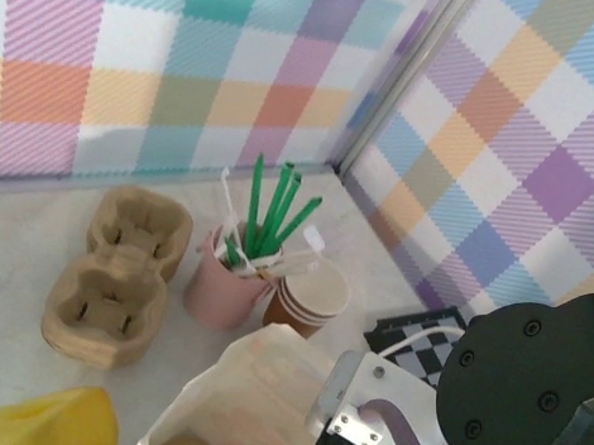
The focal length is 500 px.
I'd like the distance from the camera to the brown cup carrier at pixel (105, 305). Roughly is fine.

approximately 536 mm

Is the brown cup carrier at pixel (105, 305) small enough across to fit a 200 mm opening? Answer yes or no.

yes

